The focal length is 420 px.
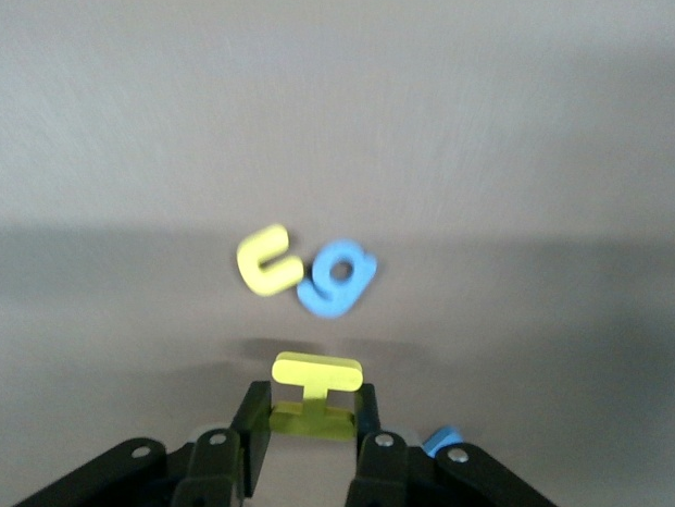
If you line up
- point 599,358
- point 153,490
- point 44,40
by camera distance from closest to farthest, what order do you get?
point 153,490 → point 44,40 → point 599,358

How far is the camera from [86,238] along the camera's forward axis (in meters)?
0.17

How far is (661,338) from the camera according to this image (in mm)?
198

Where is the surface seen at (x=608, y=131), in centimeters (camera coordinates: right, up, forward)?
(11.8, 5.3, 18.3)

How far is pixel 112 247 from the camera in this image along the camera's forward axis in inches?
6.91

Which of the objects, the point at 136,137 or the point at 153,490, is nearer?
the point at 153,490

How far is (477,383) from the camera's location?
194mm

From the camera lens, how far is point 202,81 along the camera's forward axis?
0.17 m

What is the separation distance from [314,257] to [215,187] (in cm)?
5.0

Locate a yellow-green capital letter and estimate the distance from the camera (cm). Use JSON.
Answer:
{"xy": [317, 390], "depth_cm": 14.5}

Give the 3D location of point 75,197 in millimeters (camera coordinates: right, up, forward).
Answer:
(-107, 23, 172)

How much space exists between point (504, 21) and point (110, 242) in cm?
18.8

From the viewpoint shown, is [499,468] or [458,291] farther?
[458,291]

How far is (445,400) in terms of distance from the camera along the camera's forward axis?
0.637 ft

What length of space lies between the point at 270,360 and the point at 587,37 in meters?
0.19

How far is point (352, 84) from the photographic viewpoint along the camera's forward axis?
0.17 metres

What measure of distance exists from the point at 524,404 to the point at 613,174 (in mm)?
112

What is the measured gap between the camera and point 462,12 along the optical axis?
0.566 feet
